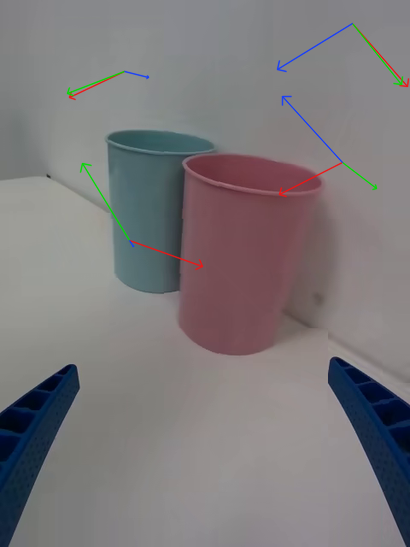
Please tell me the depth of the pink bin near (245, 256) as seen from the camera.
It's roughly 36.8 cm from the lens.
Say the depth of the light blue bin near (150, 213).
Roughly 47.2 cm.
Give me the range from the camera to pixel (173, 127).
57.8 cm or so.
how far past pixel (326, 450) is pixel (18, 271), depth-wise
Pixel (18, 271) is farther by 21.6 cm.
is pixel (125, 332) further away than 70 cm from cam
nope
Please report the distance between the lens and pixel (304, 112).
That's 41.7 cm.
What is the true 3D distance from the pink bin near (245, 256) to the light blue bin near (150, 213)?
17.2 cm
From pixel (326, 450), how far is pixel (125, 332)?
Close to 27.9 cm.
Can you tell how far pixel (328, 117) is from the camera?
Somewhere near 40.0 cm.
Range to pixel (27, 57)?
Estimated at 85.6 cm.
